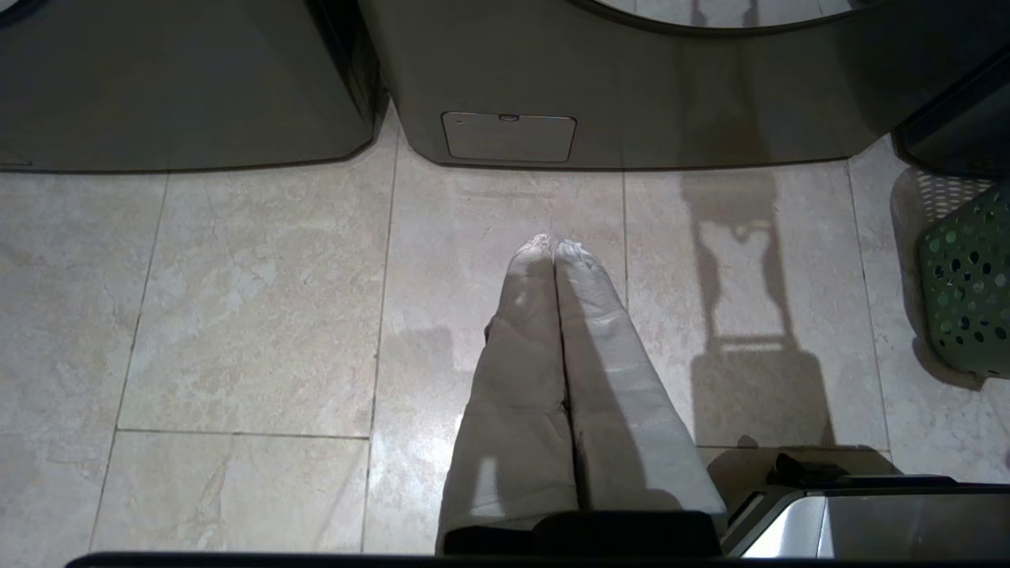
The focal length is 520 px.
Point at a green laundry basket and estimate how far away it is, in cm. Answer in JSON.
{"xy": [966, 243], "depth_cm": 62.1}
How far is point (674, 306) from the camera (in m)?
0.705
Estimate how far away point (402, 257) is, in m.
0.727
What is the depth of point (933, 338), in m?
0.669
